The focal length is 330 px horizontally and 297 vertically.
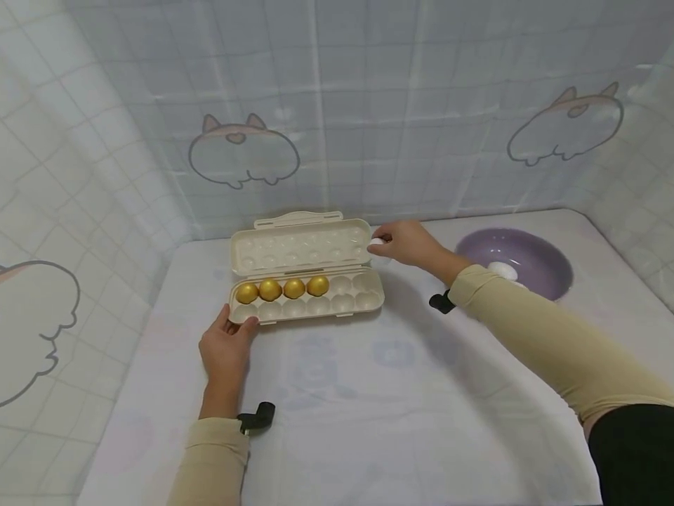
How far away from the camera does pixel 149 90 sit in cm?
52.5

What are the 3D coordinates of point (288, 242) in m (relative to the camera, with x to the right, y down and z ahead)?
(-0.104, -0.024, 0.702)

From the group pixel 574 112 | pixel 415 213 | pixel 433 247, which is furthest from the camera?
pixel 415 213

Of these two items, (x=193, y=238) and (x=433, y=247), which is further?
(x=193, y=238)

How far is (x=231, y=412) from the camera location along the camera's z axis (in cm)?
47.6

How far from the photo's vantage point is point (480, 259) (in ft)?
2.12

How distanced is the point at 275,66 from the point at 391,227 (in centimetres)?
33.5

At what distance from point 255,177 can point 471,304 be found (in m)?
0.48

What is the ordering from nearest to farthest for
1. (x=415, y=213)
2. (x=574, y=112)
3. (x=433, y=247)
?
(x=433, y=247) → (x=574, y=112) → (x=415, y=213)

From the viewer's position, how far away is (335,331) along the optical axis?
619 millimetres

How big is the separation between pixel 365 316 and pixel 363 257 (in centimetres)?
14.1

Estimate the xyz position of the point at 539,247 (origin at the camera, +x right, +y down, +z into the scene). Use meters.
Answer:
(0.382, -0.012, 0.617)

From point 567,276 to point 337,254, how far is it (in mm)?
434

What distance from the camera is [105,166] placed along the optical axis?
570 mm

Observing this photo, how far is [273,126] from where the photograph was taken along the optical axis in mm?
574

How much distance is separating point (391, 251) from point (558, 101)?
40.8cm

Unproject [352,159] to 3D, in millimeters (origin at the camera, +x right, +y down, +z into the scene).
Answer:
(30, -203, 641)

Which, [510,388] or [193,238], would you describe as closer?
[510,388]

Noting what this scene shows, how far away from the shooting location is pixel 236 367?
50.7cm

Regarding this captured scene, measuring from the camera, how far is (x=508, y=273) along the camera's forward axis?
0.63 m

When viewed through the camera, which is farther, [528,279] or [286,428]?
[528,279]

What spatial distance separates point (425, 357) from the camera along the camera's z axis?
568mm

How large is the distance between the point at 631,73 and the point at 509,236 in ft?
1.11
